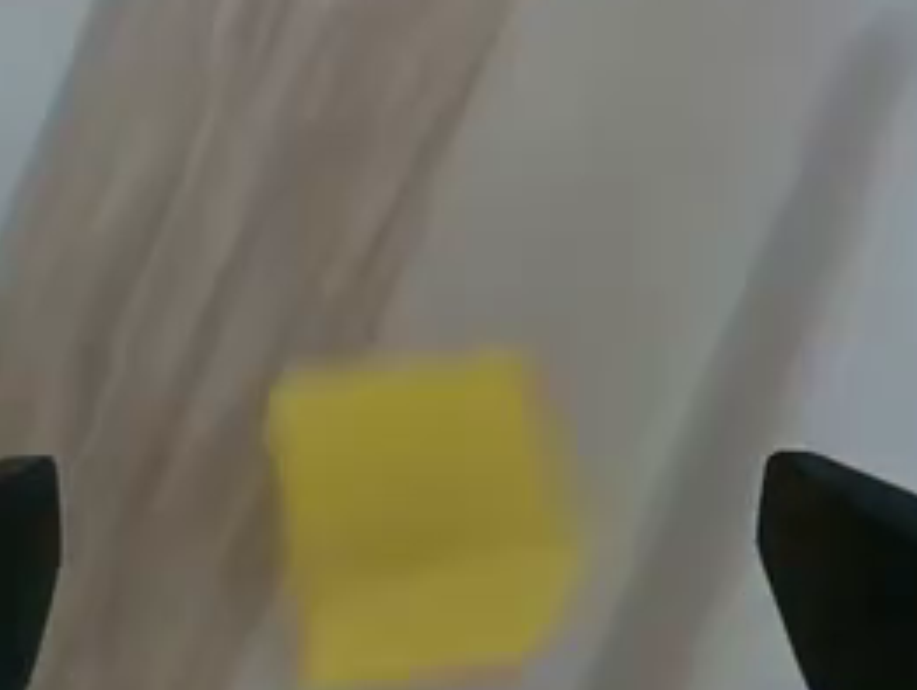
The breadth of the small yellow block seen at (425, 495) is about 36 mm.
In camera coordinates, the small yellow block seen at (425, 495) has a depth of 141 mm.
